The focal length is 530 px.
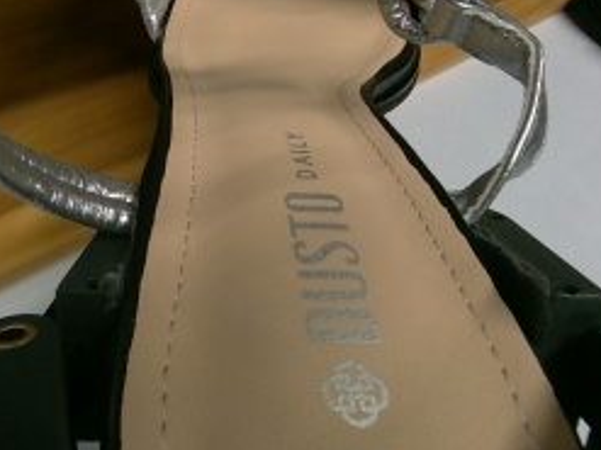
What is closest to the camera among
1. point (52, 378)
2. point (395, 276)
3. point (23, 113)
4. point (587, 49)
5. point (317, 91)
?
point (52, 378)

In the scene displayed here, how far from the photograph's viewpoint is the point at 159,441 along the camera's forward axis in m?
0.059

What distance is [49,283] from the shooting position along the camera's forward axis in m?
0.166

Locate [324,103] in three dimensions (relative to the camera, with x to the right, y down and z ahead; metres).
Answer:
(0.007, -0.034, 0.149)

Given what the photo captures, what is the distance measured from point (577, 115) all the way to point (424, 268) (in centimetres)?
23.3

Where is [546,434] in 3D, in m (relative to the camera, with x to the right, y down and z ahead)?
(0.029, 0.025, 0.066)

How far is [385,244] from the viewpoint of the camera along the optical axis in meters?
0.086

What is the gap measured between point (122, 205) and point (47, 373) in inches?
1.43

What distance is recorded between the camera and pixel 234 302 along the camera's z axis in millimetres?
74

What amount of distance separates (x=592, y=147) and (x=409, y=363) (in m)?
0.233

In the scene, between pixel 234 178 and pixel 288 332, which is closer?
pixel 288 332

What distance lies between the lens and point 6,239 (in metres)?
0.160

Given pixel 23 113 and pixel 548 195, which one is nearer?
pixel 23 113

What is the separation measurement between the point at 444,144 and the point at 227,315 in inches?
7.56

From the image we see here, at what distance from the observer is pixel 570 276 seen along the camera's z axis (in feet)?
0.271

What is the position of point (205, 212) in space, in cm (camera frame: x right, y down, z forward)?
(-1.6, -0.2, 8.8)

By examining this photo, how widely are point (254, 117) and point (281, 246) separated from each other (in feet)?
0.195

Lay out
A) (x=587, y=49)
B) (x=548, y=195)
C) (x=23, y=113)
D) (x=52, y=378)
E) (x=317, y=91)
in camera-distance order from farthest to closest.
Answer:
(x=587, y=49) → (x=548, y=195) → (x=23, y=113) → (x=317, y=91) → (x=52, y=378)

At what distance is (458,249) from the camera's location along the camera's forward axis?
0.087m

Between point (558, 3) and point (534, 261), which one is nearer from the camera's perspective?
point (534, 261)

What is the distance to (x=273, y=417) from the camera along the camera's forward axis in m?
0.063

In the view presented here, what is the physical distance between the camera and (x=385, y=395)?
0.067 m

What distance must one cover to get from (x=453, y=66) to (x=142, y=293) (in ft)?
0.815
